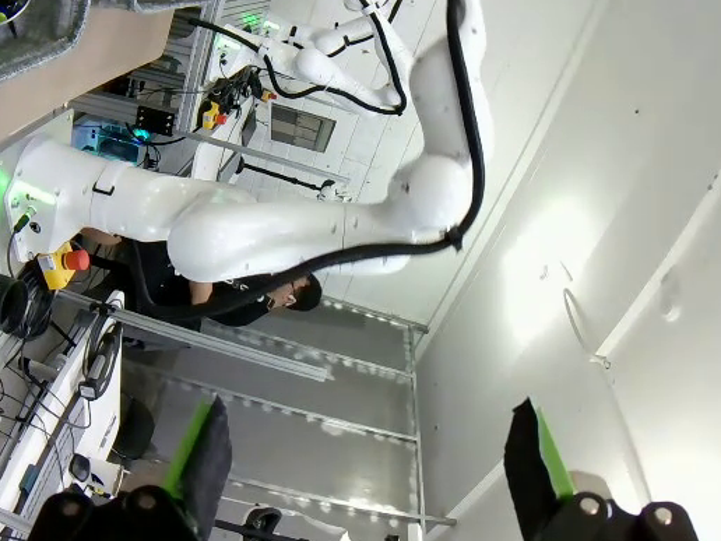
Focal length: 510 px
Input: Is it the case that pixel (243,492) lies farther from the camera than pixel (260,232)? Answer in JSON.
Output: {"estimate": true}
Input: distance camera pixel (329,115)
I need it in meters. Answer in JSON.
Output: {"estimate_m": 2.63}
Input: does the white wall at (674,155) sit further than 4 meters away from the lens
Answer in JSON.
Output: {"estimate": false}
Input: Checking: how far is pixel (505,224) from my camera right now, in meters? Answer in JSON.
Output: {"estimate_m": 3.43}
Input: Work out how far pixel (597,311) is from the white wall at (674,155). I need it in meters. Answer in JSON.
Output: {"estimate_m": 0.79}
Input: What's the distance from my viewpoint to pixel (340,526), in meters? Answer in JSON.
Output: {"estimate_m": 2.71}
